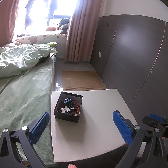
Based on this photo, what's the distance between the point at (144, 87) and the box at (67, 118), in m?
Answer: around 0.753 m
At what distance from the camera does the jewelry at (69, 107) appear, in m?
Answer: around 0.344 m
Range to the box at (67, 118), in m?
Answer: around 0.307 m
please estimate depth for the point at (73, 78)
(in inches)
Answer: around 53.3 in
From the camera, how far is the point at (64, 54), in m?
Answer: around 1.726 m
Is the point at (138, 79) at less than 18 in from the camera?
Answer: nope
